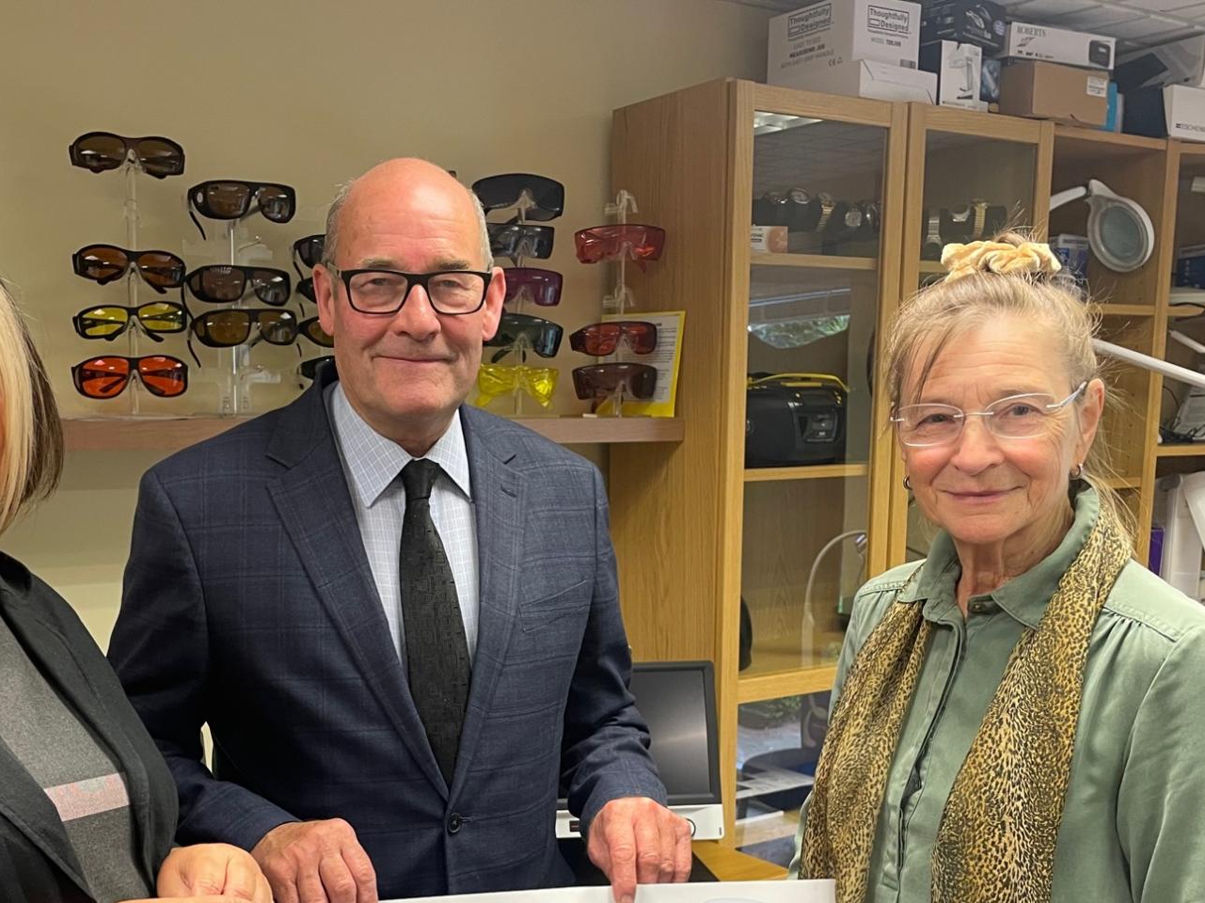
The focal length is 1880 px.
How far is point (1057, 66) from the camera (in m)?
2.96
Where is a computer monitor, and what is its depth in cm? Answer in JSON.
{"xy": [678, 739], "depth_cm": 268.9}
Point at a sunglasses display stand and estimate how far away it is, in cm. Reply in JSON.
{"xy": [131, 277], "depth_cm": 240.2}
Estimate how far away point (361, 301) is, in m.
1.80
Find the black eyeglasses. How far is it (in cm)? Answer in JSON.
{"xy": [402, 284], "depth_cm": 178.7}
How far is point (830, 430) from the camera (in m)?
2.93
